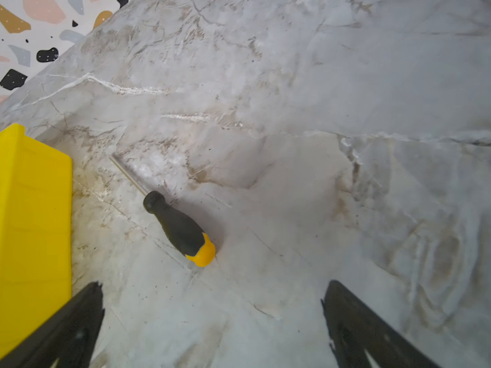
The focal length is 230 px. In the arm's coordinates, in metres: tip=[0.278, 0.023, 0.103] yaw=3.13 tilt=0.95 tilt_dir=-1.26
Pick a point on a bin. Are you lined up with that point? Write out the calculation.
Bin: pixel (36, 226)
Where the gripper would land if lowered straight down: (261, 283)
Gap right in the image ≈ -0.218 m
Gap up in the image ≈ 0.048 m
Image right, in the arm's axes = (cos(yaw), sin(yaw)) = (cos(3.13), sin(3.13)) = (-1.000, 0.012)
Image up, in the arm's axes = (-sin(yaw), cos(yaw)) = (-0.012, -1.000)
Move = gap right × image right + gap up × image up = -0.218 × (-1.000, 0.012) + 0.048 × (-0.012, -1.000) = (0.217, -0.051) m
Target = tip + move = (0.278, 0.023) + (0.217, -0.051) = (0.495, -0.028) m
Length of the move = √(0.217² + (-0.051)²) = 0.223 m
Lined up (within 0.02 m)? 0.223 ≥ 0.02, so no
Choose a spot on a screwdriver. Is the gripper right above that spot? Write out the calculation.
Screwdriver: pixel (179, 228)
Where the gripper would land if lowered straight down: (261, 283)
Gap right in the image ≈ -0.060 m
Gap up in the image ≈ 0.039 m
Image right, in the arm's axes = (cos(yaw), sin(yaw)) = (cos(3.13), sin(3.13)) = (-1.000, 0.012)
Image up, in the arm's axes = (-sin(yaw), cos(yaw)) = (-0.012, -1.000)
Move = gap right × image right + gap up × image up = -0.060 × (-1.000, 0.012) + 0.039 × (-0.012, -1.000) = (0.060, -0.040) m
Target = tip + move = (0.278, 0.023) + (0.060, -0.040) = (0.338, -0.017) m
Length of the move = √(0.060² + (-0.040)²) = 0.072 m
Lined up (within 0.02 m)? 0.072 ≥ 0.02, so no
